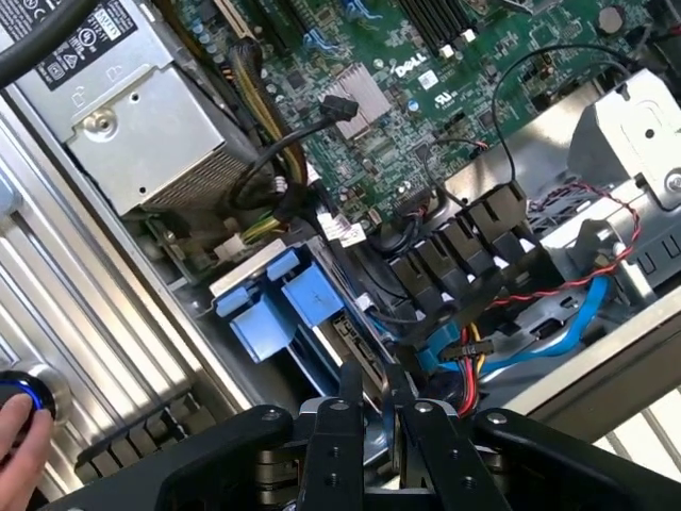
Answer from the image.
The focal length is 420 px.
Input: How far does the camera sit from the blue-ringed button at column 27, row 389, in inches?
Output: 13.9 in
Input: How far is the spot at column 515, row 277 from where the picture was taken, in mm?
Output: 270 mm
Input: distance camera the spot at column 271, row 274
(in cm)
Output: 20.6 cm
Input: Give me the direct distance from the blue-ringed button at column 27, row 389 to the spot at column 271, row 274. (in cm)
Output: 29.4 cm
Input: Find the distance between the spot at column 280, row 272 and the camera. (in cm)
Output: 20.7 cm
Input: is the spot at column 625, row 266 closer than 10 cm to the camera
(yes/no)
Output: no
